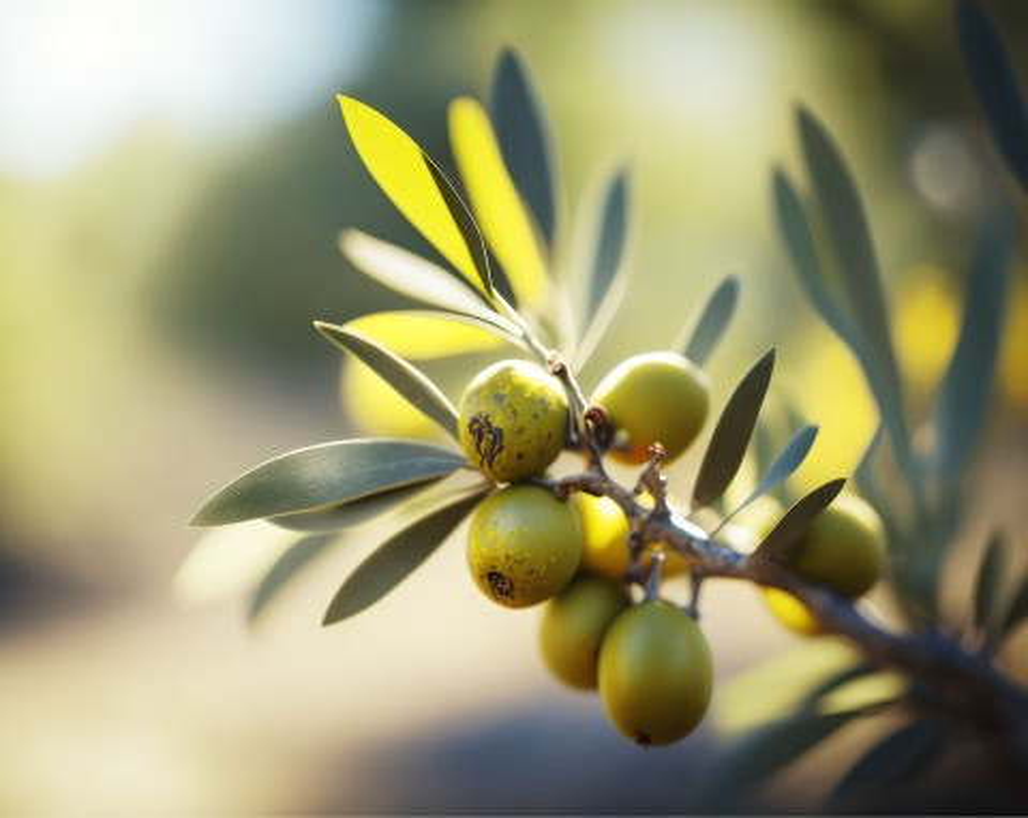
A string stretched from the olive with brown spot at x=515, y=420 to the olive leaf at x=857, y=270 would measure 8.2 cm.
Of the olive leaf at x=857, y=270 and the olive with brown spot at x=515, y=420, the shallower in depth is the olive with brown spot.
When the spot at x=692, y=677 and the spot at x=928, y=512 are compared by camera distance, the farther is the spot at x=928, y=512.
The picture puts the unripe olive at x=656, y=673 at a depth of 19.2 cm.
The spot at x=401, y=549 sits 20.4 cm from the camera.
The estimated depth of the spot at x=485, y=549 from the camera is 19.2 cm.
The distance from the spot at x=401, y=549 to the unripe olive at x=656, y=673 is 4.3 cm.
